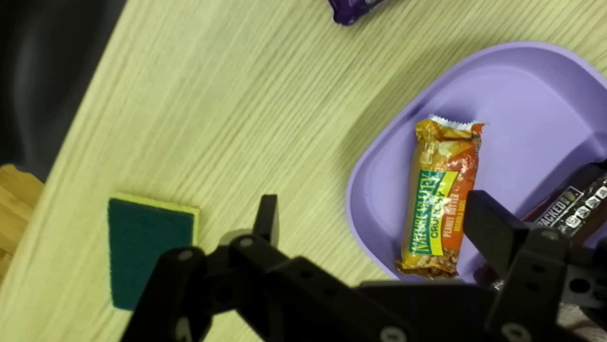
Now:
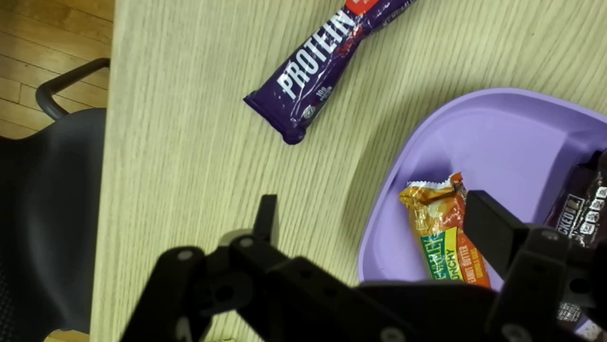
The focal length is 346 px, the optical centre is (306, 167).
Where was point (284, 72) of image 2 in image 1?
out of view
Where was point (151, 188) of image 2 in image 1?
[179, 20]
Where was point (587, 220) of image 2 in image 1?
[576, 214]
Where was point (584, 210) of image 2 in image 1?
[578, 202]
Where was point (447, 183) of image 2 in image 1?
[468, 127]
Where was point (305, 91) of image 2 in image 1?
out of view
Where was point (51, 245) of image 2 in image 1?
[37, 79]
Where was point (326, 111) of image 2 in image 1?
[384, 12]
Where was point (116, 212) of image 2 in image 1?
[134, 31]
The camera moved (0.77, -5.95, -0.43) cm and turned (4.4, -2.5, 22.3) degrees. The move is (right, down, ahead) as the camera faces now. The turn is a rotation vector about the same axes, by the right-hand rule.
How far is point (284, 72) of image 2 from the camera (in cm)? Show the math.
Same point in image 1: out of view, so can't triangulate
Depth by eye ~ 21.3 cm
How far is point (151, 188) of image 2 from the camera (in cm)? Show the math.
Same point in image 1: (179, 20)
Lens distortion: small
With the camera's turn undone = (179, 20) rotated by (-4.4, 2.5, -22.3) degrees = (159, 105)
Shift in y = 105 - 188 = -83 px
Pixels from centre = 105 - 167 = -62 px
Depth = (focal length * move down - pixels from centre * move ahead) / shift = (346 * (-5.95) - (-62) * (-0.43)) / (-83) = (-2058.7 - 26.66) / (-83) = -2085.36 / (-83) = 25.1 cm
